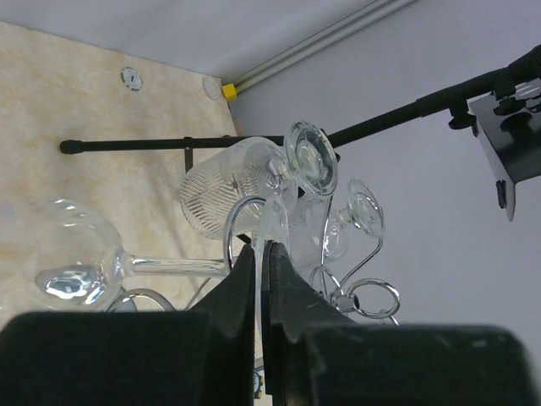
Question: Find the real distance, not the image one, between the point at (475,106) and the point at (69,134). [millimetres] Roughly is fine.
Answer: 498 mm

Question: what is distance between the point at (61,35) and the point at (8,218)
[millimetres] Roughly is fine.
Answer: 278 mm

Question: does the point at (69,134) sit further than 610 mm away from the lens
(Y/N)
Answer: N

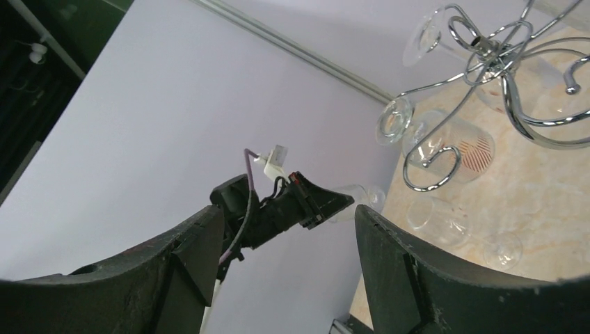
Question: Find the real distance, not the image one, between the point at (219,108) and the point at (105,37). [millimetres] Roughly is fine.
Answer: 1408 mm

Question: what is distance between the point at (284,136) and the point at (213,85)
[millimetres] Roughly is fine.
Answer: 255 mm

Question: does the point at (247,35) sit further than 2000 mm away from the lens
(Y/N)
Answer: N

